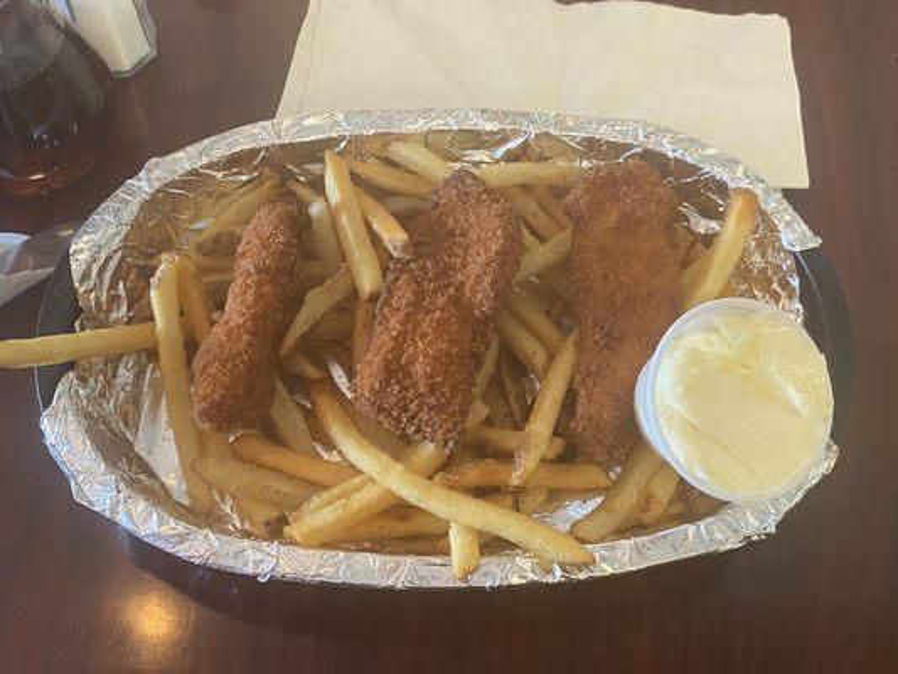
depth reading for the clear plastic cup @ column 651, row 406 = 42.8cm.
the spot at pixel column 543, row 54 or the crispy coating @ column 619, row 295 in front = The crispy coating @ column 619, row 295.
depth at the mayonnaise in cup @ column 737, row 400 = 42.1cm.
